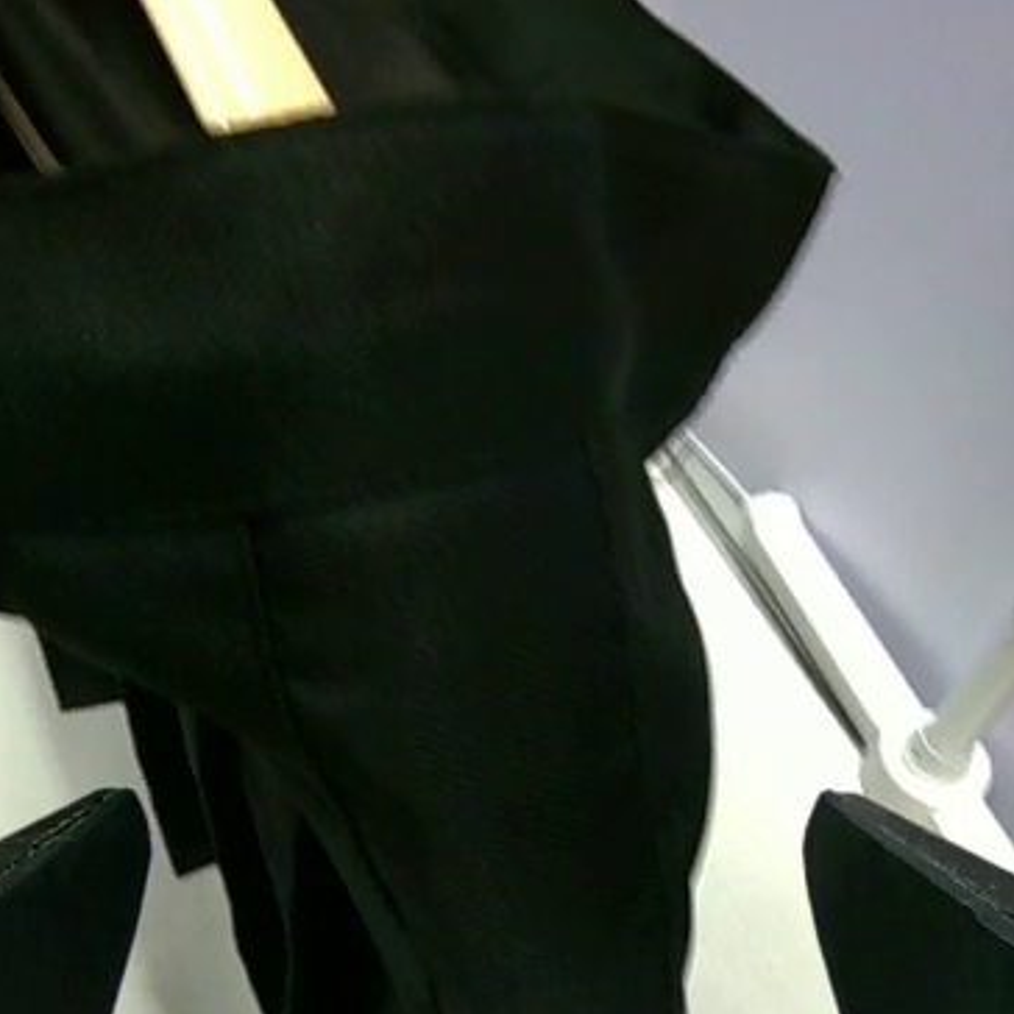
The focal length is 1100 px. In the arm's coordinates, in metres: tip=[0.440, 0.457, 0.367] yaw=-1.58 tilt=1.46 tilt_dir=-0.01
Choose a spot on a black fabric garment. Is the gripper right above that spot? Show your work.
Black fabric garment: pixel (288, 413)
Spot straight below the gripper: (454, 797)
Error right in the picture ≈ -0.020 m
Error up in the picture ≈ 0.006 m
Picture right, in the arm's axes = (cos(yaw), sin(yaw)) = (cos(-1.58), sin(-1.58)) = (-0.009, -1.000)
Picture up, in the arm's axes = (-sin(yaw), cos(yaw)) = (1.000, -0.009)
Move = error right × picture right + error up × picture up = -0.020 × (-0.009, -1.000) + 0.006 × (1.000, -0.009) = (0.006, 0.020) m
Goal = tip + move = (0.440, 0.457) + (0.006, 0.020) = (0.446, 0.477) m
Length of the move = √(0.006² + 0.020²) = 0.021 m
Lined up (within 0.02 m)? 0.021 ≥ 0.02, so no
